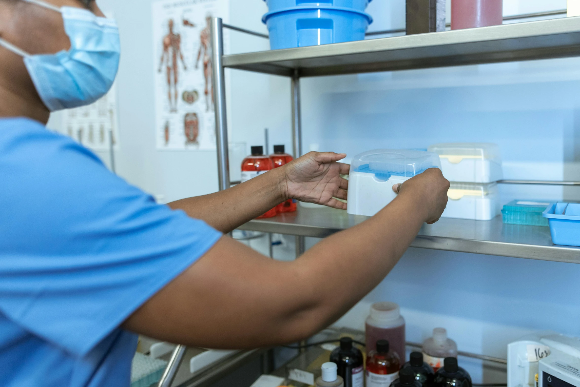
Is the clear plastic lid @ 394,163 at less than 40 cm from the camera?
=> nope
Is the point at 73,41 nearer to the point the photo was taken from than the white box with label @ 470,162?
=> yep
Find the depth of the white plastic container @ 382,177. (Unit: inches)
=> Around 37.9 in.
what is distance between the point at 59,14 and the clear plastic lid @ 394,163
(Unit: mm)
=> Somewhere around 487 mm.
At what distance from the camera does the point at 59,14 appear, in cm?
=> It's 73.0 cm away.
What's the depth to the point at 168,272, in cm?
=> It's roughly 64.9 cm from the lens.
